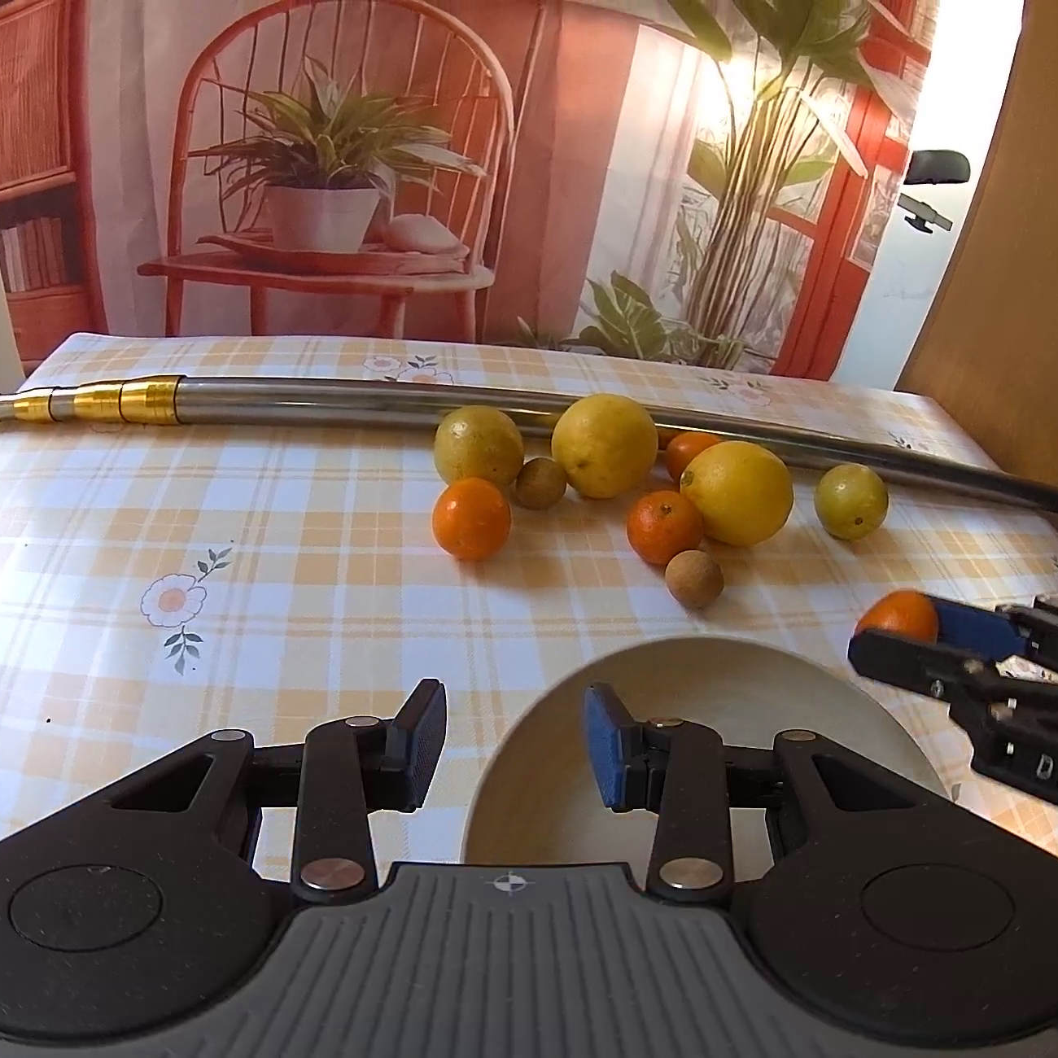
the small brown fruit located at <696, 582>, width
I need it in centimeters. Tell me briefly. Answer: Close to 2.6 cm.
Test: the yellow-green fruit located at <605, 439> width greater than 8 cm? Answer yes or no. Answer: no
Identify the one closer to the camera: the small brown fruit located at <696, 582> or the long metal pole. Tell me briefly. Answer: That would be the small brown fruit.
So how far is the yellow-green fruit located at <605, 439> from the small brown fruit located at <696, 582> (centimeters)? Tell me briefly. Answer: Roughly 8.4 cm.
